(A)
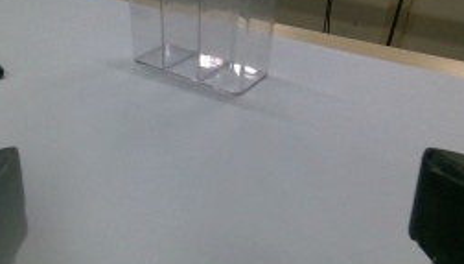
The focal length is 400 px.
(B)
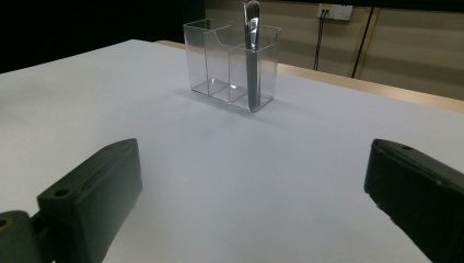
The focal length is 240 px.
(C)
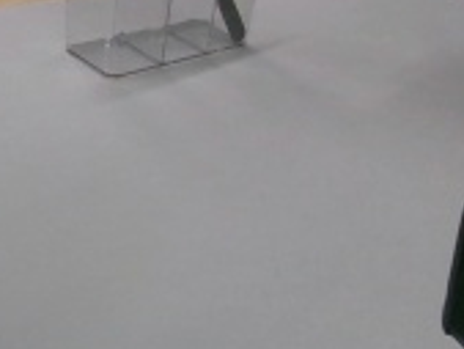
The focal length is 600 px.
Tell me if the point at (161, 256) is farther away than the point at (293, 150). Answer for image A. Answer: No
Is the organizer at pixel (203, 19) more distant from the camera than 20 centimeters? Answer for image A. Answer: Yes
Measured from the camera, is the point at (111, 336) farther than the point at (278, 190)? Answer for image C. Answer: No
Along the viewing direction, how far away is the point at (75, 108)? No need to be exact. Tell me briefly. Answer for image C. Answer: The camera is 34 centimeters from the point at (75, 108).
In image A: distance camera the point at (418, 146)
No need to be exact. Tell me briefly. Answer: The camera is 30 centimeters from the point at (418, 146).
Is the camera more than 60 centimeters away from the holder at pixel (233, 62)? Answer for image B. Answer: No
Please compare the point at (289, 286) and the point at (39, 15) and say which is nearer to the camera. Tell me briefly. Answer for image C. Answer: The point at (289, 286) is closer to the camera.
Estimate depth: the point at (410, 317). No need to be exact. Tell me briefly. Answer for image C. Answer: Its depth is about 25 centimeters.
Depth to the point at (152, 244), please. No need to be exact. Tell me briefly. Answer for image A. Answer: Estimated at 21 centimeters.
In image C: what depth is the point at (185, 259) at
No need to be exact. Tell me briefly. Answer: I'd estimate 25 centimeters.
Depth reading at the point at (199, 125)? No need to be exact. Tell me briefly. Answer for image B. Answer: It's about 30 centimeters away.
